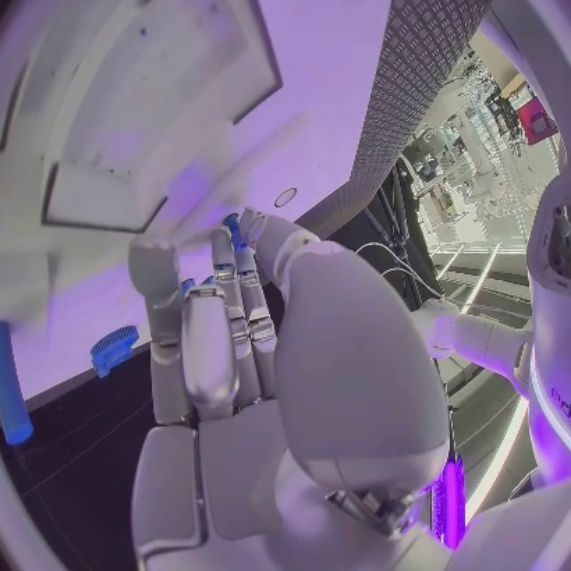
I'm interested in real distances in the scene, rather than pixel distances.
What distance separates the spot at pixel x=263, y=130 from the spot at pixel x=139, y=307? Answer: 16.1cm
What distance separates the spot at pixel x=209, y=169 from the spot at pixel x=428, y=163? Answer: 387.2cm
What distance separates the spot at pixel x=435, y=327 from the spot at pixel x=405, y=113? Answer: 38.6cm
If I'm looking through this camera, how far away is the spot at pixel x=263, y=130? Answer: 7.7cm
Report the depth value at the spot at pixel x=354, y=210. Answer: 48.9cm
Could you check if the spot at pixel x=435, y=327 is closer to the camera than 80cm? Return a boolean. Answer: true
